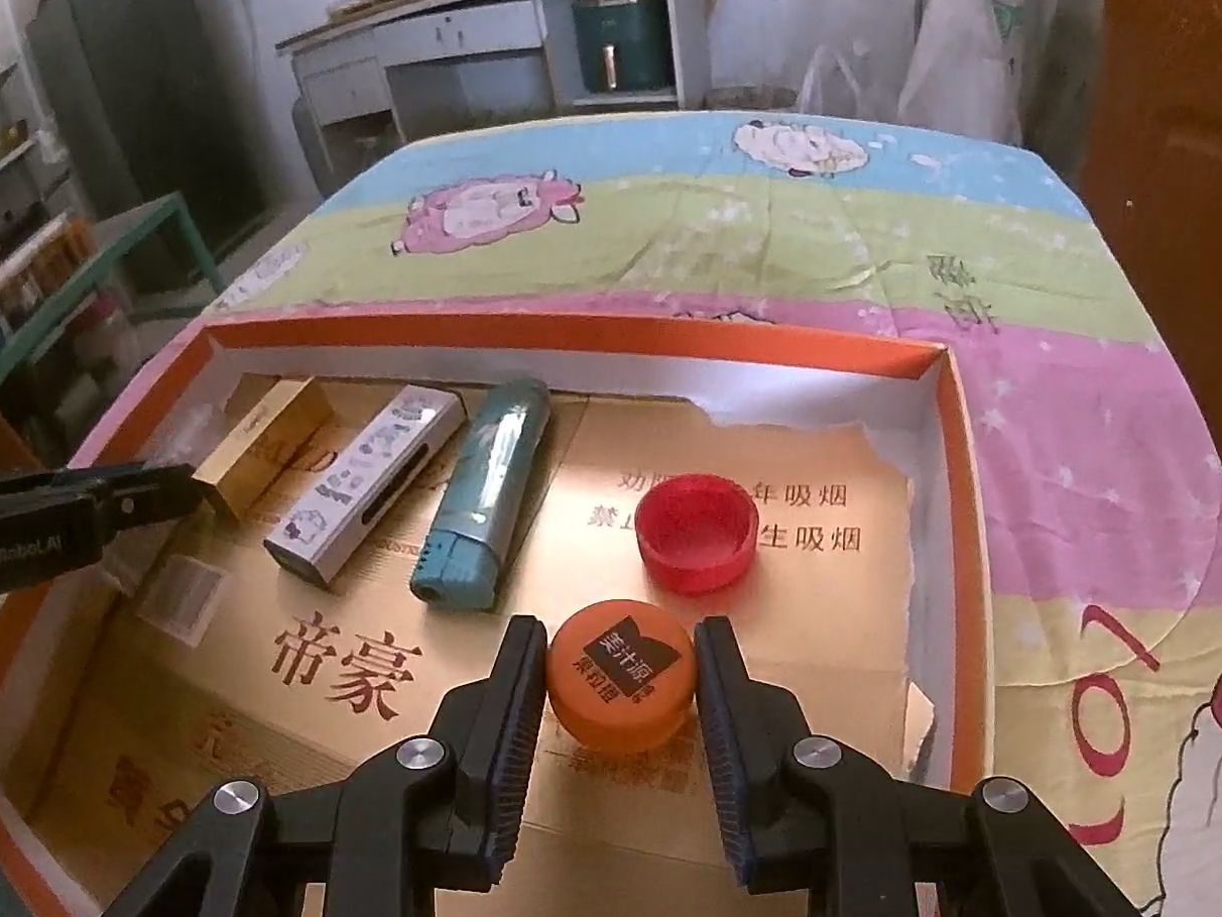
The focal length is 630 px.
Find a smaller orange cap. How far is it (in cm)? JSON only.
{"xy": [622, 667], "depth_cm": 11.4}
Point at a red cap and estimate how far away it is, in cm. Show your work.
Position in the image: (695, 522)
Endpoints: (638, 545), (758, 520)
Size in the image = sqrt((758 - 638)^2 + (545 - 520)^2) = 123 px
Real size: about 3.0 cm
Distance from the camera = focal length * real size / size in the image = 630 * 3.0 / 123 = 15.4 cm
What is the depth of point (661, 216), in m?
0.298
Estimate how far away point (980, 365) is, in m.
0.202
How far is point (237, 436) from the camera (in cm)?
19.6
